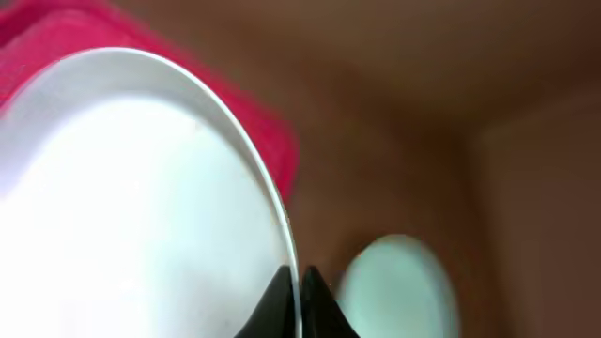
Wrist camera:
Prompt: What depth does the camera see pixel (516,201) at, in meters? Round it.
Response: 0.64 m.

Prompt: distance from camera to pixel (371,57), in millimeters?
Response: 570 mm.

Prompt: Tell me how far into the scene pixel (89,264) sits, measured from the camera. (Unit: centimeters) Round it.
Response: 13 cm.

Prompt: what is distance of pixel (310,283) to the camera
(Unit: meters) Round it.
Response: 0.08 m.

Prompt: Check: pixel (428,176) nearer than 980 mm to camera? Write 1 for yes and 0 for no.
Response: 1

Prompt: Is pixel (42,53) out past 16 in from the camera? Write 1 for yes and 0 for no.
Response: 0

